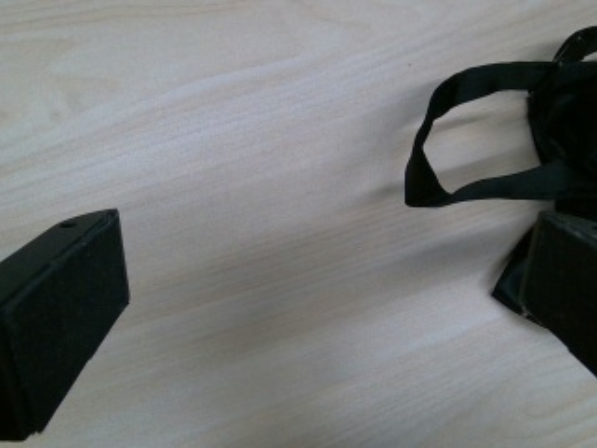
In this image, the depth of the point at <293, 180> is roughly 15.5 centimetres.
In this image, the depth of the point at <150, 55> is roughly 15.7 centimetres.
In this image, the depth of the point at <547, 286> is roughly 8.8 centimetres.
In this image, the depth of the point at <571, 56> is roughly 16.0 centimetres.
In this image, the depth of the point at <4, 21> is roughly 15.4 centimetres.
In this image, the depth of the point at <211, 383> is roughly 14.0 centimetres.
The camera's distance to the point at <152, 422> comes out to 13.6 centimetres.
